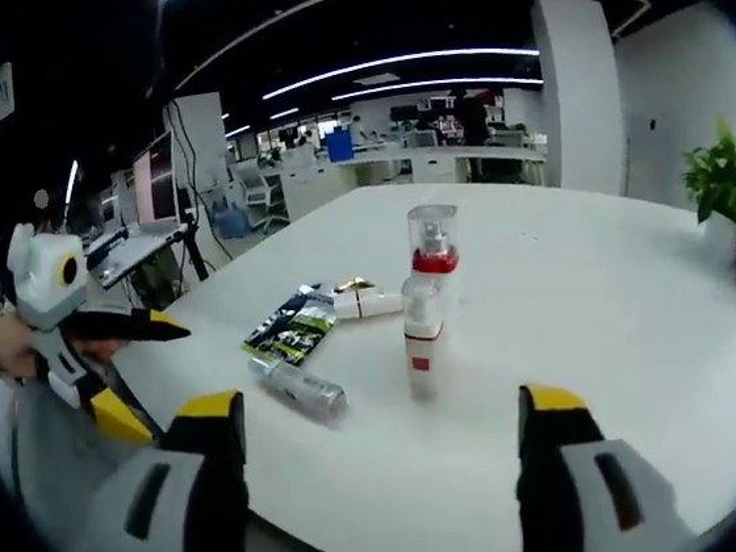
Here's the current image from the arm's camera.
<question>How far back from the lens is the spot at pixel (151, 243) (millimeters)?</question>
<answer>504 millimeters.</answer>
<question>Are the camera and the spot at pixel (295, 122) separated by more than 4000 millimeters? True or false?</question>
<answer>True.</answer>
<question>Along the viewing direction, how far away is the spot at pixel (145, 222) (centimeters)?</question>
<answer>62.7 centimeters.</answer>
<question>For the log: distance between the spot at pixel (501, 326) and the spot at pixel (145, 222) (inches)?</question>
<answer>36.6 inches.</answer>
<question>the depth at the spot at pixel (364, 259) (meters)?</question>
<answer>0.541 meters.</answer>
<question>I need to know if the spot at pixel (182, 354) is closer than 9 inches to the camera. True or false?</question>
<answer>False.</answer>
